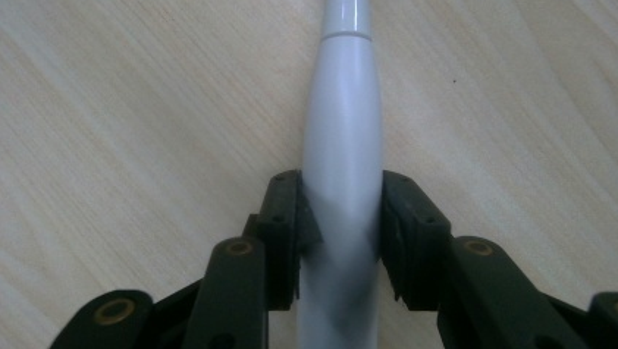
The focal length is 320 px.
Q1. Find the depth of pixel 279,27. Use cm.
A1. The camera is 11.4 cm from pixel 279,27.

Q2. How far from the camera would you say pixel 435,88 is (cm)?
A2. Somewhere near 11.4 cm.

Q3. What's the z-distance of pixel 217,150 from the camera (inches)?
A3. Maybe 4.6 in.

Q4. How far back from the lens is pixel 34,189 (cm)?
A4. 11.7 cm, roughly.

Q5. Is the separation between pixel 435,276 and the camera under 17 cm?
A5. yes

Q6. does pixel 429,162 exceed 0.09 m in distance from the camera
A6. yes

